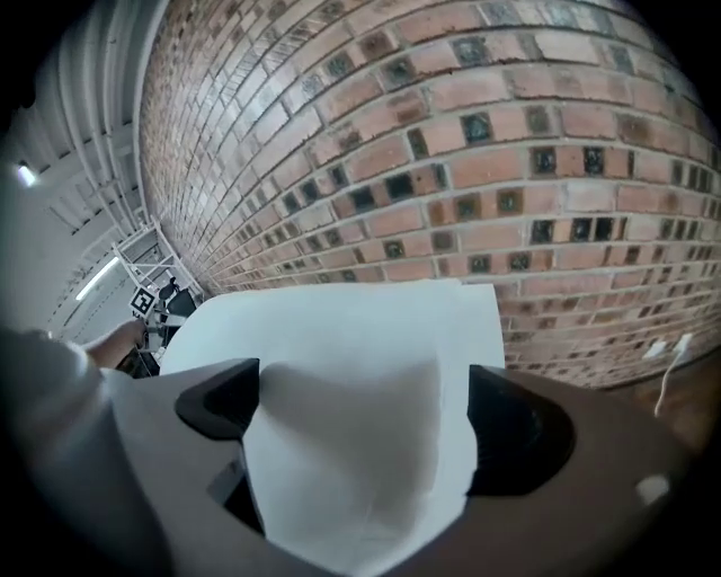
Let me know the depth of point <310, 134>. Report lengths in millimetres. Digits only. 258
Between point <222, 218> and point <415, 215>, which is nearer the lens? point <415, 215>
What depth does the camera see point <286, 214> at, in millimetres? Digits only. 416
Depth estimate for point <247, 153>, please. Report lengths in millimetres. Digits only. 327
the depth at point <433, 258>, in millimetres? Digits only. 334
